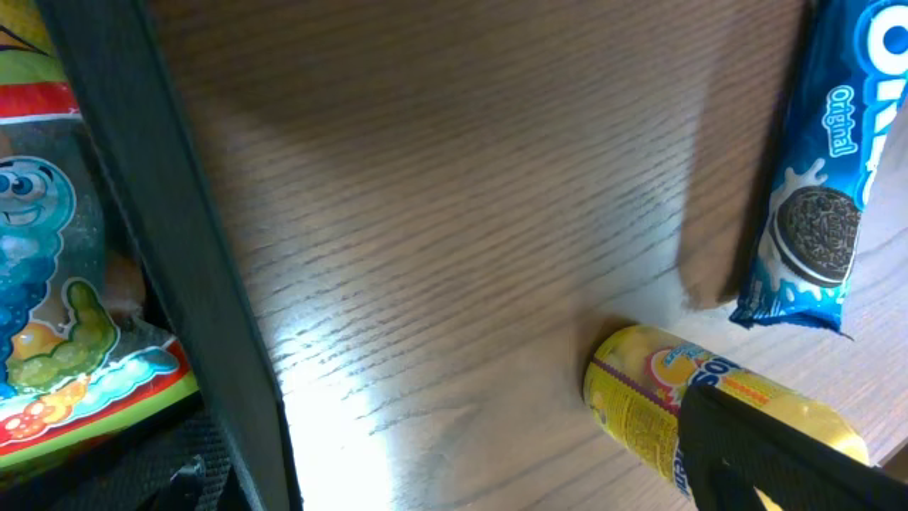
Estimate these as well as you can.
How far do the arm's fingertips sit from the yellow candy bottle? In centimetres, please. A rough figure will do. 13 centimetres.
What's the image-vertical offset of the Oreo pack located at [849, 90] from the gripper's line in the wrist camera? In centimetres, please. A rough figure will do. Up by 5 centimetres.
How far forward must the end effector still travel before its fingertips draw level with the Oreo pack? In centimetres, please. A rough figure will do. 15 centimetres.
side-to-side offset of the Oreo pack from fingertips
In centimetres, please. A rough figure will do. Right by 18 centimetres.
